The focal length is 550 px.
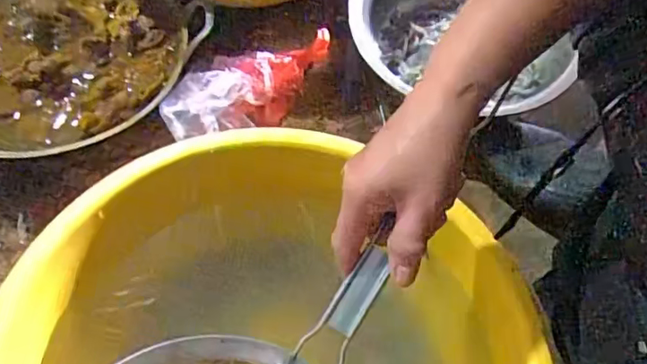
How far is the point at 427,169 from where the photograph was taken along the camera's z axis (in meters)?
0.328

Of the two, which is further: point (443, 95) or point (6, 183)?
point (6, 183)

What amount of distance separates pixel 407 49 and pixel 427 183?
1.322 ft

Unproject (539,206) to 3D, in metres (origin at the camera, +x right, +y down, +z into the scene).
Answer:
(0.239, 0.027, 0.609)

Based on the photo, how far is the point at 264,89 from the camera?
70.2 centimetres

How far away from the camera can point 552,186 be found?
0.601m

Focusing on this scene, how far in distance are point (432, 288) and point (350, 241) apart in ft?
0.589

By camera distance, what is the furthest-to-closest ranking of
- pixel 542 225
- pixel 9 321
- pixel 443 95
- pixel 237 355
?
pixel 542 225
pixel 9 321
pixel 237 355
pixel 443 95

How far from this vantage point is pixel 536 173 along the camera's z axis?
61.3cm

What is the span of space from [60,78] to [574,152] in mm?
580

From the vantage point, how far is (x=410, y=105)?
0.337m

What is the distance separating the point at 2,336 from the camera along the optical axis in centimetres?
42.8

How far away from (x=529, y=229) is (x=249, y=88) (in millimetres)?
372

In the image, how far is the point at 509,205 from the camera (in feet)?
2.031

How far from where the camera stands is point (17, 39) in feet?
2.138

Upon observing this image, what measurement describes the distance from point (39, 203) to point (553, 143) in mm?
603

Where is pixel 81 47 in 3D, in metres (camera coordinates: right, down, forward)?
(-0.283, -0.157, 0.644)

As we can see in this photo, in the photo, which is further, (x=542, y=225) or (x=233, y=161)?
(x=542, y=225)

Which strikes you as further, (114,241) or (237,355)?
(114,241)

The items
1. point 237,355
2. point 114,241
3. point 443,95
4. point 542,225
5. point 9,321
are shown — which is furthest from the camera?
point 542,225

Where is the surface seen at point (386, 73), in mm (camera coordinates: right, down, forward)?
(69, -119, 603)

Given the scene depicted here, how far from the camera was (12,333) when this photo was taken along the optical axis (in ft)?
1.415

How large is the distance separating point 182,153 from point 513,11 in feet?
0.946
